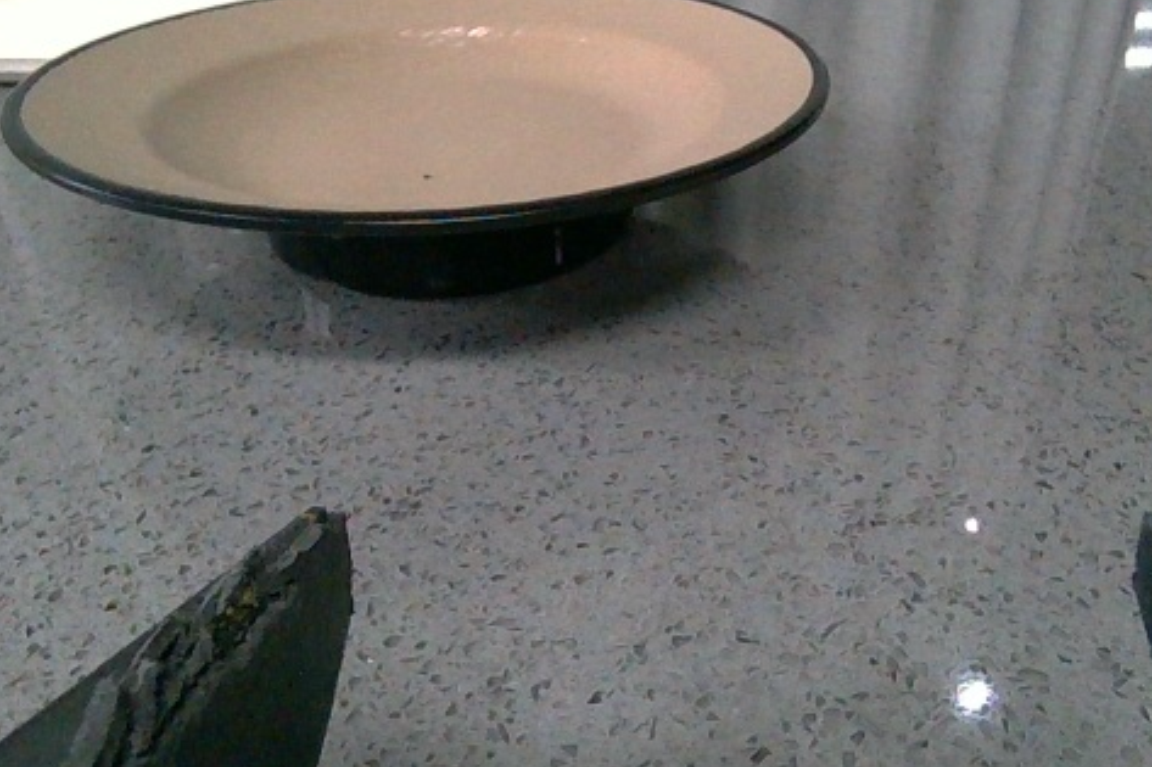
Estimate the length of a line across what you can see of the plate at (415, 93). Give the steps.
True span ≈ 18.8 cm
Edge pixels: (6, 140), (795, 140)
Apparent span = 795 − 6 = 789 px
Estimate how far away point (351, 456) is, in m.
0.201
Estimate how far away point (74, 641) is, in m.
0.158
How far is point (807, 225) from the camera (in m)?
0.300
